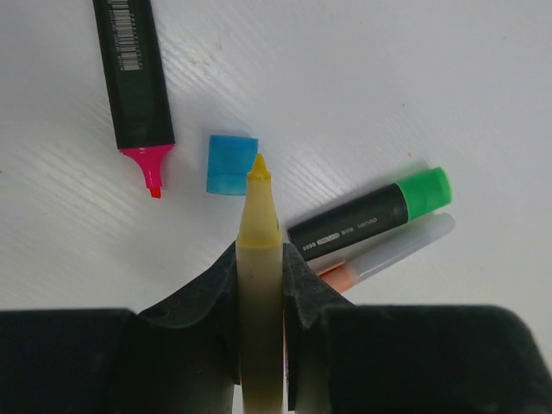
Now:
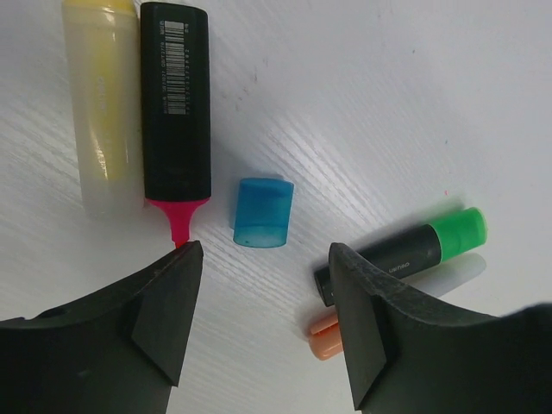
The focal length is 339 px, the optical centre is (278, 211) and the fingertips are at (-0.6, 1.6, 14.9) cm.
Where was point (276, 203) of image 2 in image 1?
[241, 155]
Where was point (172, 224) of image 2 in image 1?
[144, 171]
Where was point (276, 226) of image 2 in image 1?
[241, 175]
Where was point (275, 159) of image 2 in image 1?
[242, 119]
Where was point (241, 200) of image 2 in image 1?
[211, 153]
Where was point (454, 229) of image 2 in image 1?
[419, 189]
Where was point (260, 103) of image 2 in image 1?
[225, 69]
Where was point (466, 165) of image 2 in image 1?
[426, 127]
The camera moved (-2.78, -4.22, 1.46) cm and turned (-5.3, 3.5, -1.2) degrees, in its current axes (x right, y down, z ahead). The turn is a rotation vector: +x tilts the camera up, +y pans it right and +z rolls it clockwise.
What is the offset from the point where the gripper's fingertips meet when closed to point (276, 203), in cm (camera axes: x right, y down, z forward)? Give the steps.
Same point in image 1: (241, 155)
Lens distortion: small
With the camera's turn undone = (241, 155) rotated by (5.3, -3.5, 1.2) degrees = (220, 121)
Shift in y = 121 - 203 = -82 px
Pixels from centre = 121 - 211 = -90 px
Depth = (focal length * move down - pixels from centre * move ahead) / shift = (339 * (-4.22) - (-90) * 1.46) / (-82) = (-1430.58 - (-131.4)) / (-82) = -1299.18 / (-82) = 15.8 cm
Right of the camera = (x - centre x) * depth / focal length = (276 - 278) * 15.8 / 339 = -0.1 cm
Down from the camera = (y - centre y) * depth / focal length = (203 - 211) * 15.8 / 339 = -0.4 cm
From the fingertips = (right, down, depth) - fingertips = (-0.1, -0.4, 15.8) - (-0.6, 1.6, 14.9) = (0.5, -2.0, 0.9) cm
Would the fingertips close on that exact spot? no
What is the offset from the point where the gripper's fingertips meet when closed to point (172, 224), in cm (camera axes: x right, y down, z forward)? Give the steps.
Same point in image 1: (144, 171)
Lens distortion: small
With the camera's turn undone = (144, 171) rotated by (5.3, -3.5, 1.2) degrees = (118, 134)
Shift in y = 134 - 224 = -90 px
Pixels from centre = 134 - 211 = -77 px
Depth = (focal length * move down - pixels from centre * move ahead) / shift = (339 * (-4.22) - (-77) * 1.46) / (-90) = (-1430.58 - (-112.42)) / (-90) = -1318.16 / (-90) = 14.6 cm
Right of the camera = (x - centre x) * depth / focal length = (172 - 278) * 14.6 / 339 = -4.6 cm
Down from the camera = (y - centre y) * depth / focal length = (224 - 211) * 14.6 / 339 = 0.6 cm
From the fingertips = (right, down, depth) - fingertips = (-4.6, 0.6, 14.6) - (-0.6, 1.6, 14.9) = (-4.0, -1.0, -0.3) cm
Would the fingertips close on that exact spot? maybe
